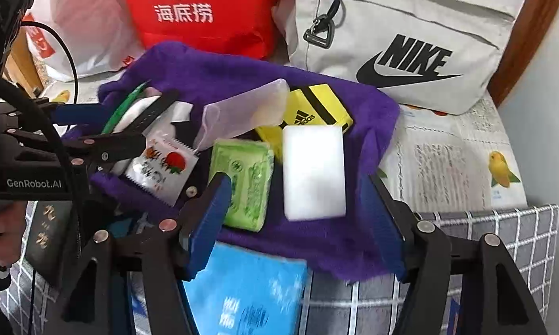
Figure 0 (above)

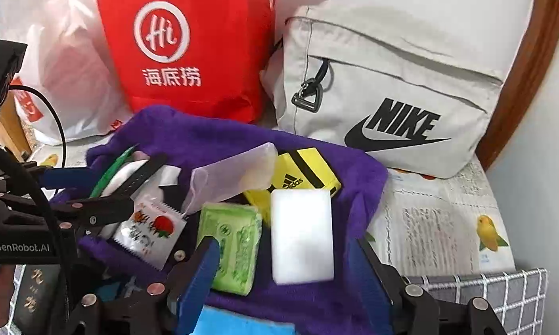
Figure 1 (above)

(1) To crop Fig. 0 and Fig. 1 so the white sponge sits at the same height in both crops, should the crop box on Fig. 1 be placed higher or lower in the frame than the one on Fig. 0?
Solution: Lower.
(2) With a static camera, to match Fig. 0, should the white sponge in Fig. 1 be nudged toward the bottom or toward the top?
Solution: Toward the top.
